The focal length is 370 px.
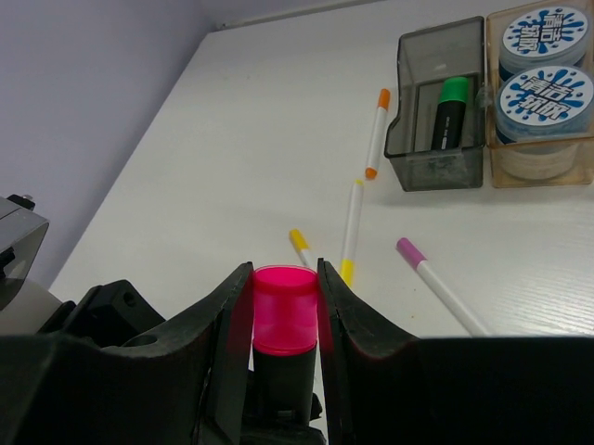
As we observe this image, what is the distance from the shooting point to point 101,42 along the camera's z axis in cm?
58.1

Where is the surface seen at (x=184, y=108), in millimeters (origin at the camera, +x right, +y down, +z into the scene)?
(-197, -200, 626)

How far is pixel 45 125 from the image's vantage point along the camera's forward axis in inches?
21.13

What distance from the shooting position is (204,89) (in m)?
0.63

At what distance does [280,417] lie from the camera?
17.0 cm

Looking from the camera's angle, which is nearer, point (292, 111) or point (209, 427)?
point (209, 427)

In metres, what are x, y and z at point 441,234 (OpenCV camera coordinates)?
(0.129, 0.008, 0.331)

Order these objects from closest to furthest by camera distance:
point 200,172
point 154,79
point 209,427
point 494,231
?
1. point 209,427
2. point 494,231
3. point 200,172
4. point 154,79

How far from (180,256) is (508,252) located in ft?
1.19

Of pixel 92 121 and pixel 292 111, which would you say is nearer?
pixel 292 111

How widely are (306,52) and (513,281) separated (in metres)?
0.43

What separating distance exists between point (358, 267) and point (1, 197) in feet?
0.92

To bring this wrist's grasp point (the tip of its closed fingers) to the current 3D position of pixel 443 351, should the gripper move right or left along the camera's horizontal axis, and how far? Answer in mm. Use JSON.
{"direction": "right", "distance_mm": 19}

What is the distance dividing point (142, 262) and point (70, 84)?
30.8 cm

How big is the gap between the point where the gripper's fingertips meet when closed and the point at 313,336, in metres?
0.03

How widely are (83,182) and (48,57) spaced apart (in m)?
0.19

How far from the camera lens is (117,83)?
0.61 meters

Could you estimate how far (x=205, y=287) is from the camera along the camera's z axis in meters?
0.42

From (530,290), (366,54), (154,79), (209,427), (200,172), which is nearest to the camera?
(209,427)

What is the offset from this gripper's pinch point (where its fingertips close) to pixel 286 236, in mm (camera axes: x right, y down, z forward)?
(-9, -6, 256)

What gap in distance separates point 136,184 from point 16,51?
0.23 metres

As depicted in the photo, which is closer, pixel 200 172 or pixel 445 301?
pixel 445 301

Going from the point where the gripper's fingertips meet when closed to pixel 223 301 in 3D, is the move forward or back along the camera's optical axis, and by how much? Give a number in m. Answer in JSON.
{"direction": "back", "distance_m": 0.047}

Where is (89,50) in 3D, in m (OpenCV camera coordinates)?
(-0.329, -0.275, 0.569)

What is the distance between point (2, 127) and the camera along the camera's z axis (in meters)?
0.50

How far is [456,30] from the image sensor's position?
36.0cm

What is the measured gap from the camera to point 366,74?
1.545 ft
